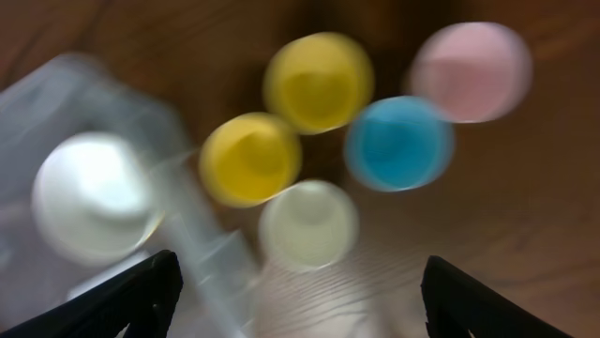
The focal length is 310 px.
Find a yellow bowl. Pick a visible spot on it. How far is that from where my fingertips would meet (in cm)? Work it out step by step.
Where the fingertips would meet: at (296, 279), depth ≈ 9.5 cm
Yellow bowl: at (317, 90), depth ≈ 27.1 cm
Forward = object depth − fingertip depth = 27.1 − 9.5 = 17.6 cm
Right of the fingertips ≈ 1.8 cm
Down from the fingertips ≈ -10.3 cm
Distance = √(forward² + right² + down²) = √(17.6² + 1.8² + (-10.3)²) = 20.5 cm
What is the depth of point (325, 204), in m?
0.264
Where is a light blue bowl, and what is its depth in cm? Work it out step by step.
Position in the image: (398, 149)
Opposite edges: (399, 97), (399, 190)
Size in pixels = 190 − 97 = 93 px
True size ≈ 7.7 cm
Depth = focal length × true size ÷ size in pixels = 310 × 7.7 ÷ 93 = 25.7 cm
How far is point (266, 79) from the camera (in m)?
0.331
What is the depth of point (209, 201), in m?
0.353
